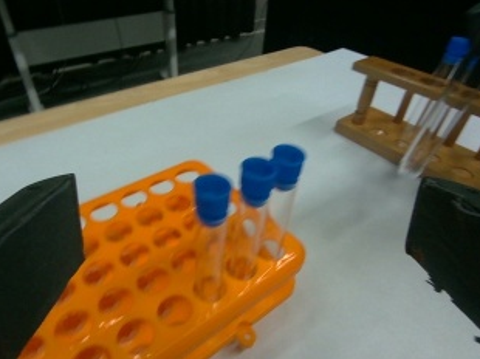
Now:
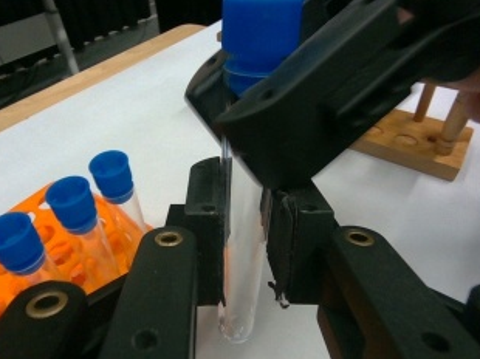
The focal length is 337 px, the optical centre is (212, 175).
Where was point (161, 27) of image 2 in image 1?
[265, 44]
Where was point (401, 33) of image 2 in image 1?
moved
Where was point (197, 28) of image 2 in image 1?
[314, 53]
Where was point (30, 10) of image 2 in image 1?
[150, 6]
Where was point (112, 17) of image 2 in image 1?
[217, 26]
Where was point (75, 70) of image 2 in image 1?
[174, 67]
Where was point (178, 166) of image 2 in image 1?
hidden
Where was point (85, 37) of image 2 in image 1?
[189, 40]
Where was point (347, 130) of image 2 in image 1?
moved
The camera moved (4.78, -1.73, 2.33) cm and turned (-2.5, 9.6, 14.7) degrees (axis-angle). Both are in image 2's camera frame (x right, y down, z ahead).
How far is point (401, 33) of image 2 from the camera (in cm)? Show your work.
Same point in image 1: it moved, so can't triangulate
Depth by eye ≈ 6.4 cm
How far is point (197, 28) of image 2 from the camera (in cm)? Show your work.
Same point in image 1: (314, 53)
Lens distortion: small
With the camera's turn undone = (314, 53) rotated by (2.5, -9.6, -14.7) degrees = (221, 25)
Parallax in x = 221 - 197 = 24 px
Pixels from centre = 221 - 212 = 9 px
Depth = (focal length × move right - pixels from centre × move ahead) / parallax = (337 × 4.78 - 9 × 2.33) / 24 = (1610.86 - 20.97) / 24 = 1589.89 / 24 = 66.2 cm
